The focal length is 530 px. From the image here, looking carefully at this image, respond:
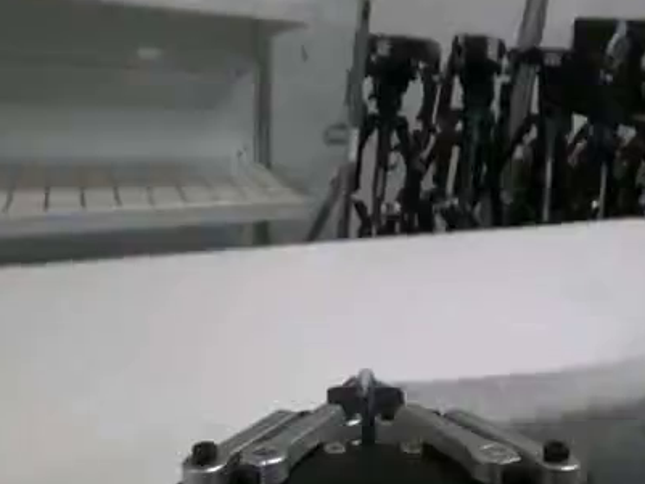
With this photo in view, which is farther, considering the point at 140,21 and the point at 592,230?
the point at 140,21

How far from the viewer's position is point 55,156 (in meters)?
1.20

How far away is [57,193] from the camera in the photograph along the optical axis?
1.00 meters

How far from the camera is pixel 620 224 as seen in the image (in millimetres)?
875

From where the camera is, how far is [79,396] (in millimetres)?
358

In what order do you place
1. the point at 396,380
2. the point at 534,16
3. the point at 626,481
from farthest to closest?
the point at 534,16 > the point at 396,380 > the point at 626,481

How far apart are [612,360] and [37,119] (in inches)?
46.37

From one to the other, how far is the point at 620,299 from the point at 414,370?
303 millimetres

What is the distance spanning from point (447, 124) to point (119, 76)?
0.76m

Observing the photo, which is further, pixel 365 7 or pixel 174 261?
pixel 365 7

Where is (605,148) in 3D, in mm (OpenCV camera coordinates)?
(837, -274, 1560)

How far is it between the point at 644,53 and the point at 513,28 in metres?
0.43

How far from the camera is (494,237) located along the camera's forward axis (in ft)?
2.46

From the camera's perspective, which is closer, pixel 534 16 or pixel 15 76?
pixel 15 76

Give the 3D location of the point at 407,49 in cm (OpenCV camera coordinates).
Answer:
(18.2, -41.0, 114.5)

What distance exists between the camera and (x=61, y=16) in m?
1.12

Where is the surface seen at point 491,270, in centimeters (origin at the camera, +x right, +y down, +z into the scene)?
(20.2, 3.5, 63.1)

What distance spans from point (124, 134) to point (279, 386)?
1025mm

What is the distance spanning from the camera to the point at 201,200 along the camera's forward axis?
1.05 metres

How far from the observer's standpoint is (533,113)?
151.3cm

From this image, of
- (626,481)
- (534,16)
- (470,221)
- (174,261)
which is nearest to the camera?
(626,481)

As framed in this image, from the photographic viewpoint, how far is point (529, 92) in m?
1.59

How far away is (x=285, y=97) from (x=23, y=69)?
0.58 meters
